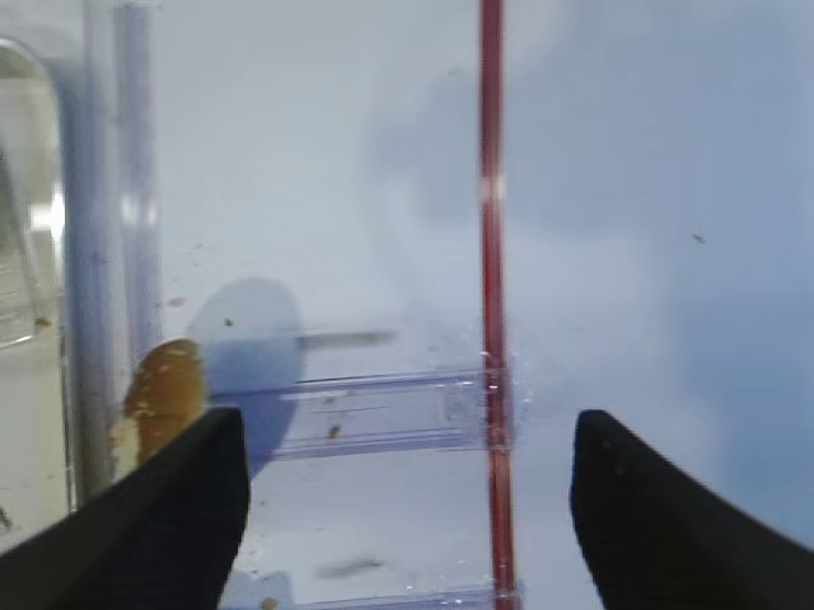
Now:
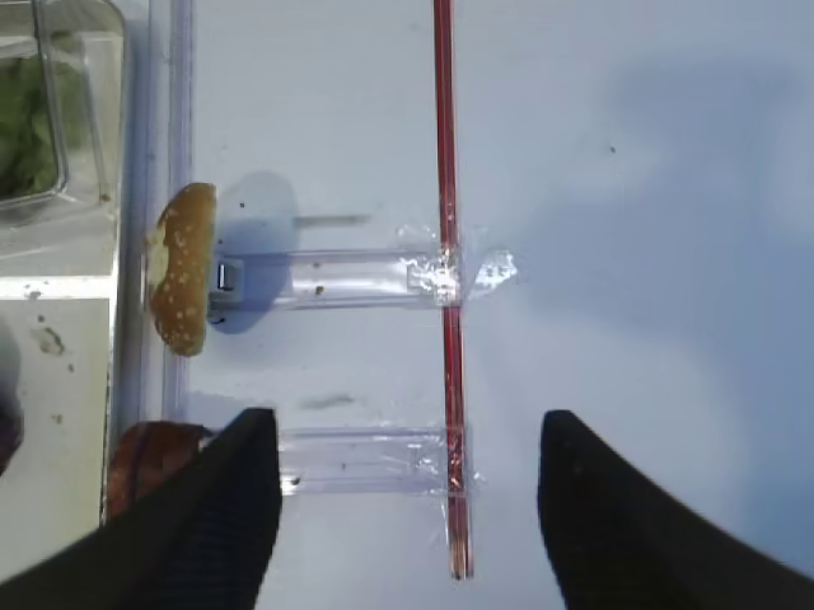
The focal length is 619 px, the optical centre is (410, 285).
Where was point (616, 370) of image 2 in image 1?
hidden
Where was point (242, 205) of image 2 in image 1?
[228, 323]
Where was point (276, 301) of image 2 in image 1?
[281, 447]
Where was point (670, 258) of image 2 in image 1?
[759, 381]
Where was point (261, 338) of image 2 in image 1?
[263, 493]
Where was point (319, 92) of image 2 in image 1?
[323, 169]
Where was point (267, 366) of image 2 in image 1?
[273, 527]
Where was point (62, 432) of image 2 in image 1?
out of view
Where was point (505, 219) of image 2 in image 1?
[563, 335]
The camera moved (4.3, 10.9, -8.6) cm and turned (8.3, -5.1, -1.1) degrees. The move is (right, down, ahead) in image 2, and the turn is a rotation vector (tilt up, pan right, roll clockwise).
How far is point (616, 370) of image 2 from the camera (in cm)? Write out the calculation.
Match in image 1: hidden, so can't triangulate
Estimated depth ≈ 35.9 cm
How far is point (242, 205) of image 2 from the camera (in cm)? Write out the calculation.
Match in image 1: (228, 323)
Lens distortion: small
Without the rotation = (228, 323) rotated by (-8.3, 5.1, 1.1) degrees = (282, 410)
Shift in y = 410 - 205 = 205 px
Pixels from centre = 410 - 285 = 125 px
Depth = (focal length * move down - pixels from centre * move ahead) / shift = (619 * 10.9 - 125 * (-8.6)) / 205 = (6747.1 - (-1075)) / 205 = 7822.1 / 205 = 38.2 cm
